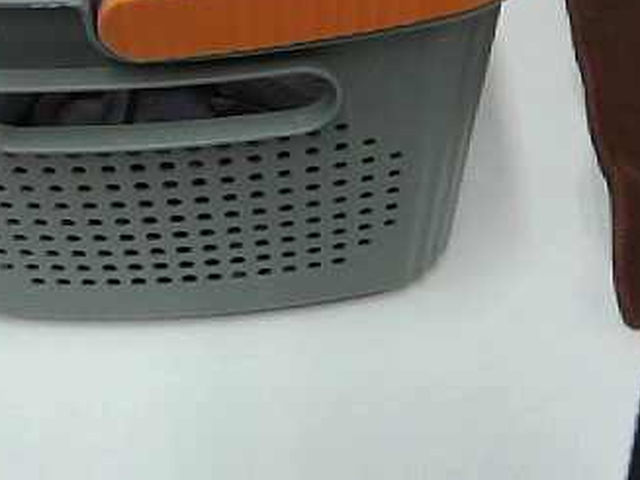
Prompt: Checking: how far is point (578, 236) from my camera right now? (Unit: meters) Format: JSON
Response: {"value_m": 0.452}

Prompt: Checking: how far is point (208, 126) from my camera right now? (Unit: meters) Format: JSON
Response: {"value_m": 0.317}

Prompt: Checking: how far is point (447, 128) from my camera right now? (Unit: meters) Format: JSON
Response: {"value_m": 0.346}

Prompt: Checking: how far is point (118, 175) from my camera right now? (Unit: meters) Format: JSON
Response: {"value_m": 0.333}

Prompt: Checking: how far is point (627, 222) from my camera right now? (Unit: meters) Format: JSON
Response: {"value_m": 0.449}

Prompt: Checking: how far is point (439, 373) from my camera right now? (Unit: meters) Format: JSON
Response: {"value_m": 0.409}

